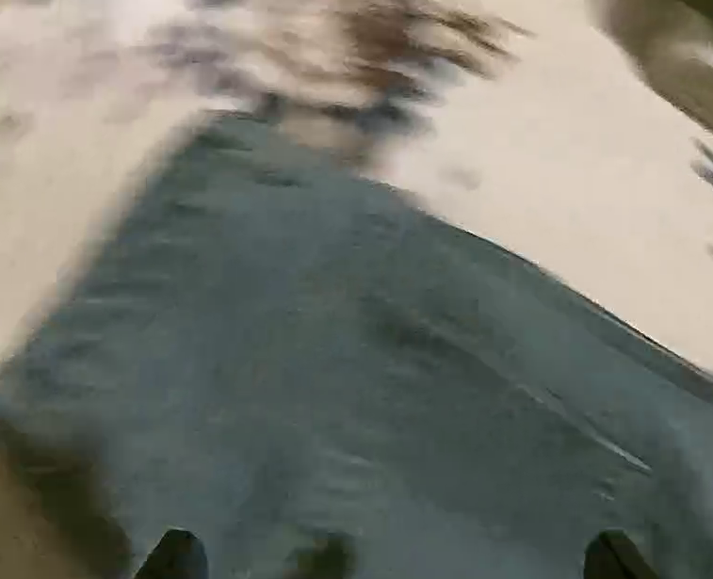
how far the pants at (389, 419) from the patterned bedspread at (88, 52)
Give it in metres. It's about 0.24 meters.
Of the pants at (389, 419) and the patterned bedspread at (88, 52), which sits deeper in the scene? That would be the patterned bedspread.
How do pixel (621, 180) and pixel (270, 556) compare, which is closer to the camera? That's pixel (270, 556).
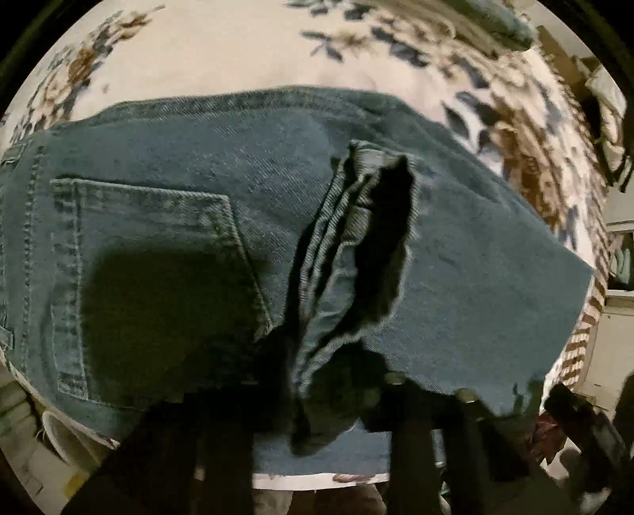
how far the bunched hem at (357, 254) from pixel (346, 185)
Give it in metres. It's about 0.03 meters.
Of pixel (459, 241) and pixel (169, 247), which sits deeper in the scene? That would be pixel (459, 241).
